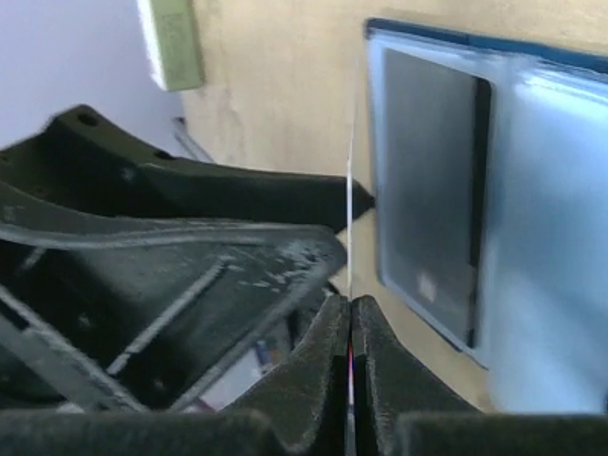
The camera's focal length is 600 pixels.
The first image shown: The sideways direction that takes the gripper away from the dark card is left.
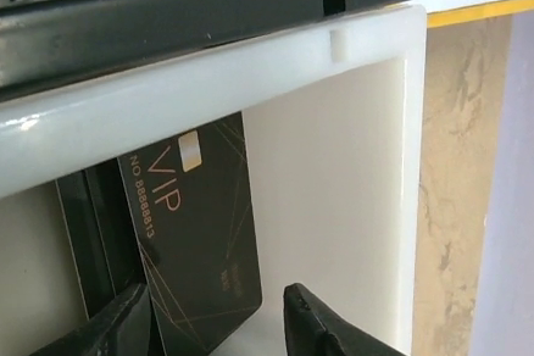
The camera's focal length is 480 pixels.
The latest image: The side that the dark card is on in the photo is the left.
